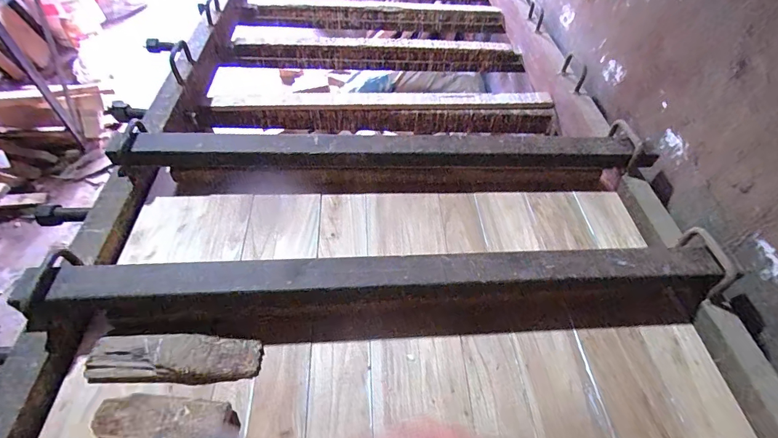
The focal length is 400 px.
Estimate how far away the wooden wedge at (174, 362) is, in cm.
58.8
